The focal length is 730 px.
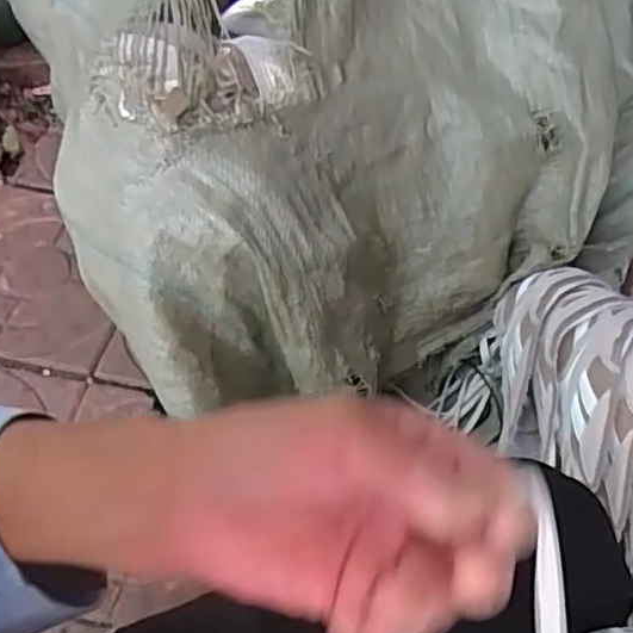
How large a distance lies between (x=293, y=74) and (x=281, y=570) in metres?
0.53

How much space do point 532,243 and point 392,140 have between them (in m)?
0.19

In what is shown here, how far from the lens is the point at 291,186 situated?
644 millimetres

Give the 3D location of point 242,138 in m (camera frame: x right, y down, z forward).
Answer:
(-0.058, -0.149, 0.639)

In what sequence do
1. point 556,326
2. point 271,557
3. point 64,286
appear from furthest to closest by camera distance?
point 64,286 > point 556,326 > point 271,557

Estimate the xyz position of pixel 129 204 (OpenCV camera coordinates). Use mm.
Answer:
(-148, -90, 631)

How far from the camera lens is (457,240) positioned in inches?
29.32

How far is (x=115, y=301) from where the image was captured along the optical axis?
648 millimetres

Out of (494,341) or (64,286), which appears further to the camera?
(64,286)

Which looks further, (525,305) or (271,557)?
(525,305)

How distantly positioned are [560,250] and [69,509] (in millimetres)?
617

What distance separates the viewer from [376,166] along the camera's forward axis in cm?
73.2

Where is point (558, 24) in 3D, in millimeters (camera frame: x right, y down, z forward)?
(252, -301, 745)

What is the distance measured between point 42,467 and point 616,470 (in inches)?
19.70

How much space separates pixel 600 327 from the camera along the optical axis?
66.3cm

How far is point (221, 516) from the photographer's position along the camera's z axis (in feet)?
0.74

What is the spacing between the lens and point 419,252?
0.75 m

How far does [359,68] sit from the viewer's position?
0.72 metres

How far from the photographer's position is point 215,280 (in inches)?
24.75

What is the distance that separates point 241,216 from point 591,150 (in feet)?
1.21

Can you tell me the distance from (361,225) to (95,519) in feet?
1.59

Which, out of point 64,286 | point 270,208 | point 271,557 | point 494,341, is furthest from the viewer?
point 64,286

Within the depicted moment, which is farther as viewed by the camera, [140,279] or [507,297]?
[507,297]
